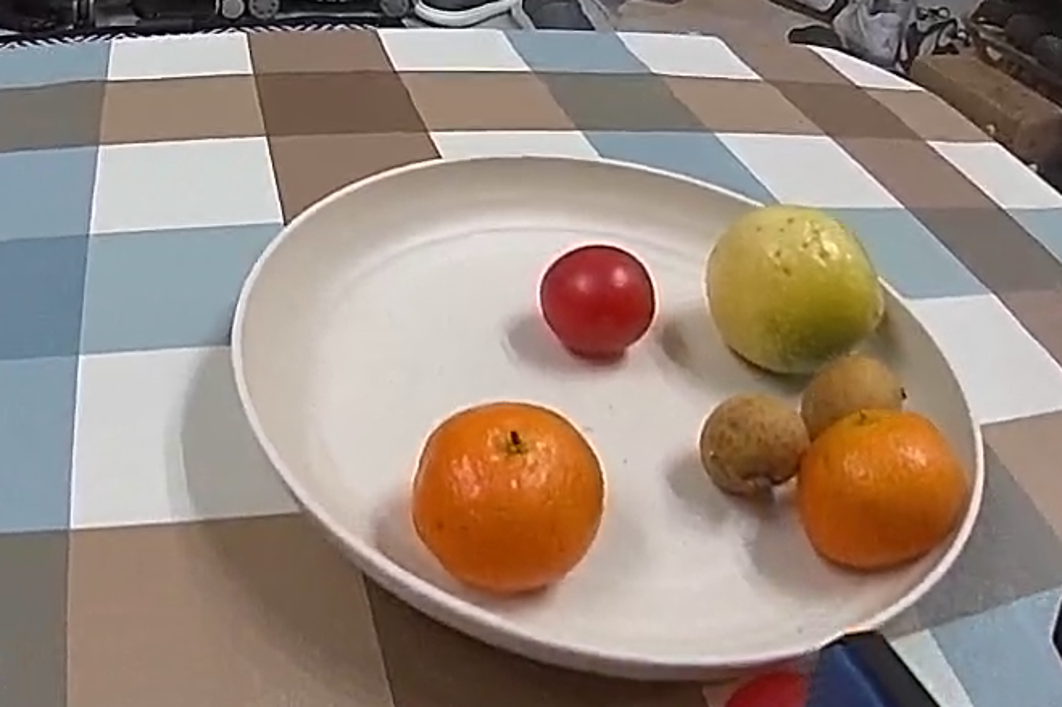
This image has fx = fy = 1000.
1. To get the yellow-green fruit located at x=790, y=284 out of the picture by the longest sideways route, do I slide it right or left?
left
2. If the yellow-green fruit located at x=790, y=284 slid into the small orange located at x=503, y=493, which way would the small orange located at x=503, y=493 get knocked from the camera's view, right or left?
left
